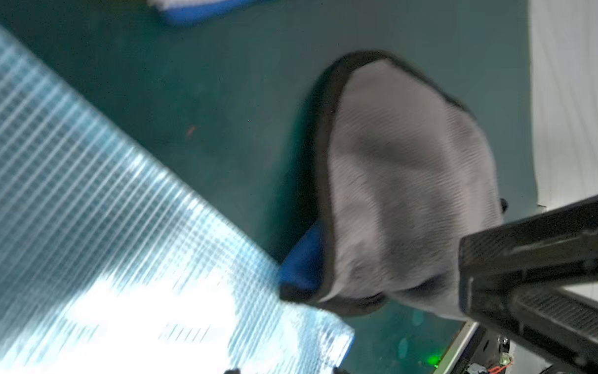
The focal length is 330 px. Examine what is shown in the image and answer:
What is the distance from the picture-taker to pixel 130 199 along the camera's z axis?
12.0 centimetres

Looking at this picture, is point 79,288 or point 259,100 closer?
point 79,288

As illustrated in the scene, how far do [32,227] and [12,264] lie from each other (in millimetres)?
12

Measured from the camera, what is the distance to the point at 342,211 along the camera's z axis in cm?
16.9

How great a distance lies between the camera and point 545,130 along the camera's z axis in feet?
1.426

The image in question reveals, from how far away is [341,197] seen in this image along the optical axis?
16.9cm

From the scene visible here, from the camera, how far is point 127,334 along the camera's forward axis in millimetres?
121

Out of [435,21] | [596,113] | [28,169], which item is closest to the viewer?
[28,169]

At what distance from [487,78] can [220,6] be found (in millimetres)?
276

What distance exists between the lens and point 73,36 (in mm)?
106

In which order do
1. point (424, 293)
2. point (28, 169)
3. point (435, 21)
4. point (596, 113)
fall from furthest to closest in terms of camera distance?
1. point (596, 113)
2. point (435, 21)
3. point (424, 293)
4. point (28, 169)

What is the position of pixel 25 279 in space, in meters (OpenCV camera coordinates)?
(-0.086, 0.027, 0.101)

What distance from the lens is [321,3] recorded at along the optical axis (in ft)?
0.562

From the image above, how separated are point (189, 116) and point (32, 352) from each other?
0.092 m

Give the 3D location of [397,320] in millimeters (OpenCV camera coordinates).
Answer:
(76, 97, 252)

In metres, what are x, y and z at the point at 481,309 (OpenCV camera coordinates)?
(0.072, 0.045, 0.129)

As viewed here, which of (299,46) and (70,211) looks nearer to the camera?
(70,211)

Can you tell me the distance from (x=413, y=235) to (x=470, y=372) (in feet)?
0.768

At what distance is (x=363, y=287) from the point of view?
0.181 metres

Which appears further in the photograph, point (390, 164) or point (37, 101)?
point (390, 164)

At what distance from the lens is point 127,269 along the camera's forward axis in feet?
0.394

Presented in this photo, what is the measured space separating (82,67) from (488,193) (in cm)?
22.3

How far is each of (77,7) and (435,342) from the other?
1.082ft
